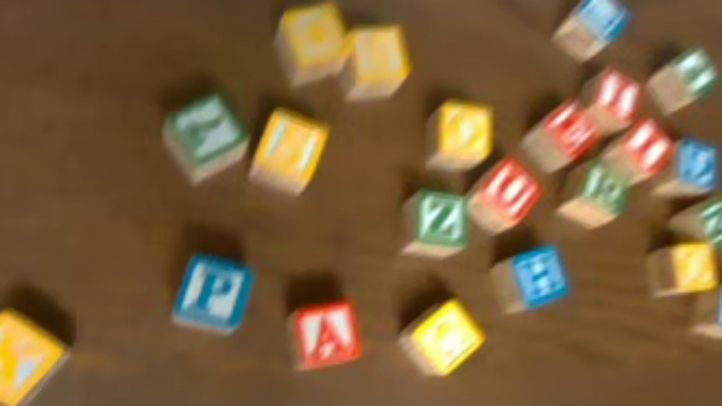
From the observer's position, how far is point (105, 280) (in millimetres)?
381

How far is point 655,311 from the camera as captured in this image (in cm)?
44.7

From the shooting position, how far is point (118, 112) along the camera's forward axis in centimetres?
40.2

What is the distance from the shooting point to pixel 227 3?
1.406ft

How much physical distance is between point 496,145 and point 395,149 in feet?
0.219

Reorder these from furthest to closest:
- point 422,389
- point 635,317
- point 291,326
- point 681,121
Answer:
point 681,121 > point 635,317 > point 422,389 > point 291,326

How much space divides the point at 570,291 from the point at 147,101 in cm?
26.9

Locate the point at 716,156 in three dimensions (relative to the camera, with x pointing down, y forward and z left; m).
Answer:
(-0.035, 0.488, -0.262)

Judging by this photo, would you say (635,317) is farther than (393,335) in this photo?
Yes

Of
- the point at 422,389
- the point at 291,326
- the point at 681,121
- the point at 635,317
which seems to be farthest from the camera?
the point at 681,121

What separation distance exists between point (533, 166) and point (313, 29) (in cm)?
16.0

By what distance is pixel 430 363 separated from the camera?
38.1 cm

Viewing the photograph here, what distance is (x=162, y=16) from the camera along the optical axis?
1.373ft

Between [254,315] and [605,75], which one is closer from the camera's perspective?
[254,315]

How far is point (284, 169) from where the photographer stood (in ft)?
1.257

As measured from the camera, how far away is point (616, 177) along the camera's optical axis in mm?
429

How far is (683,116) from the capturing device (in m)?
0.488

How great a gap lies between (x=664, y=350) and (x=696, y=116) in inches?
6.94

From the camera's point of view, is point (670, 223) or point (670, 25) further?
point (670, 25)

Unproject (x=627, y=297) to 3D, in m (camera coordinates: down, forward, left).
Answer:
(0.063, 0.444, -0.175)

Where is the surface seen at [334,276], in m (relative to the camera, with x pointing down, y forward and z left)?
(0.041, 0.406, 0.013)

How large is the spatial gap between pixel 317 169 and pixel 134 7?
0.424 ft

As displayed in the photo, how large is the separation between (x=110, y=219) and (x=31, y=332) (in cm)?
7.0
